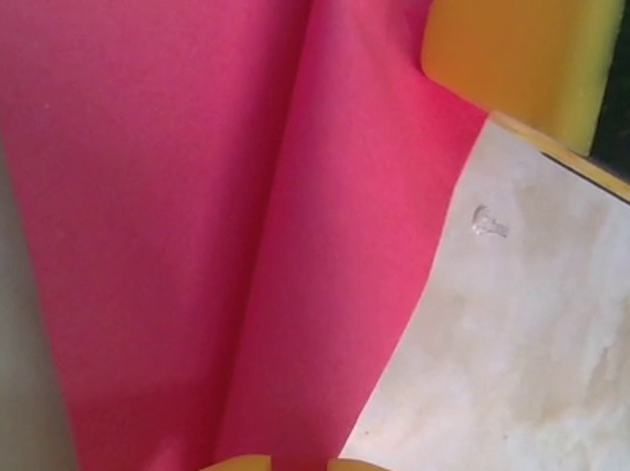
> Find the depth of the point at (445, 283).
0.146 metres
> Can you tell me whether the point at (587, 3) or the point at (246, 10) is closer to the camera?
The point at (587, 3)
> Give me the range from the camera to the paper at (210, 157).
0.106 metres
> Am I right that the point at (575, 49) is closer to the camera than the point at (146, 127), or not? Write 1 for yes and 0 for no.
1
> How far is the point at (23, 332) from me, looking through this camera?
0.093 metres
